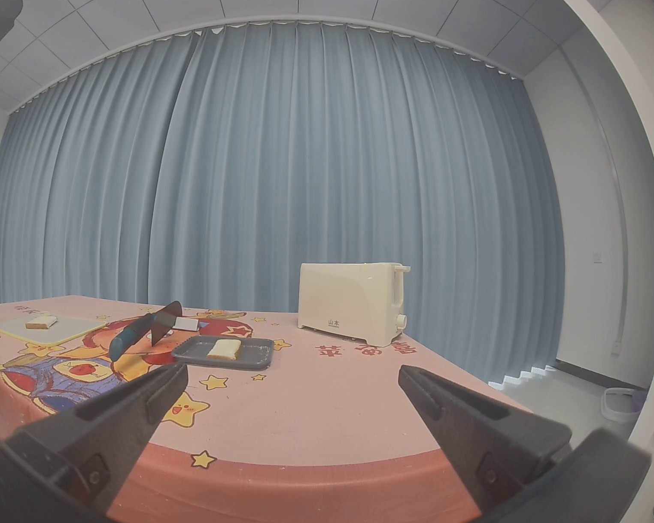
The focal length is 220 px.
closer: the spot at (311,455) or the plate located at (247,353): the spot at (311,455)
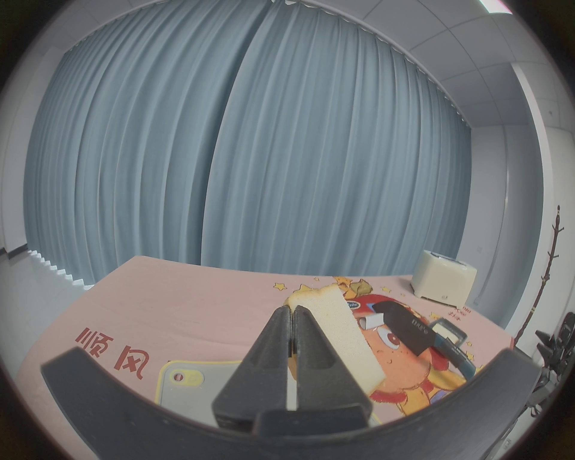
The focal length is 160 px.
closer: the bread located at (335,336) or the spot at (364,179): the bread located at (335,336)
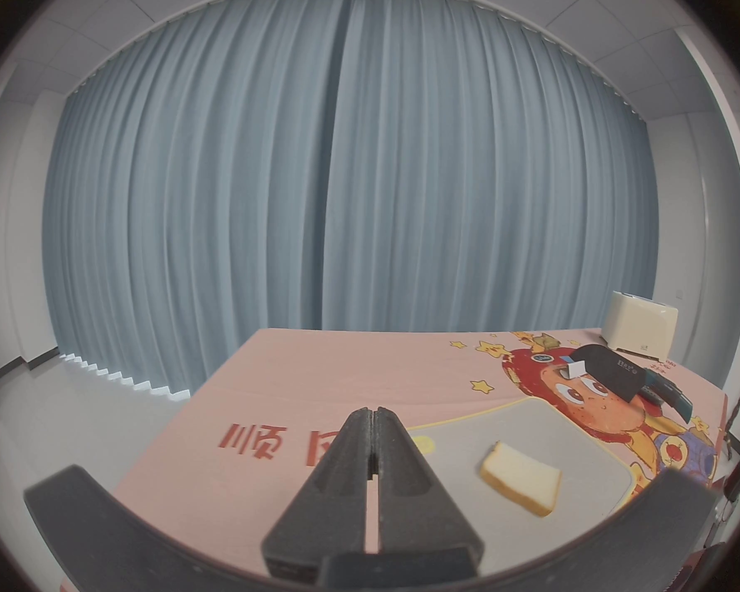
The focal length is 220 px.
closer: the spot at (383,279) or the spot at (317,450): the spot at (317,450)
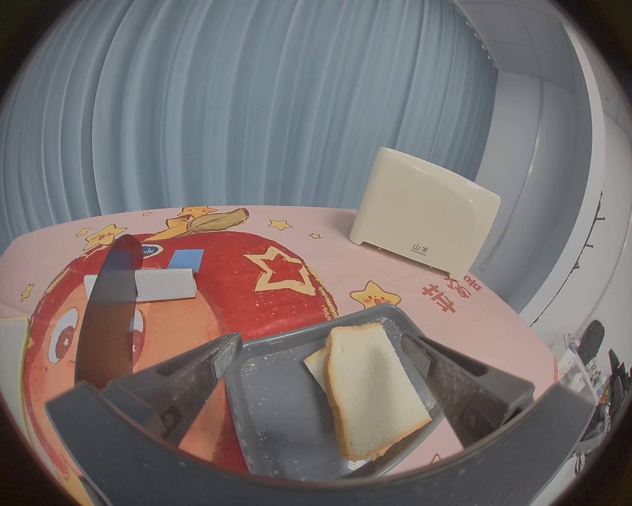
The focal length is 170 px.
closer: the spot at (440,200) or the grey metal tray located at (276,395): the grey metal tray located at (276,395)
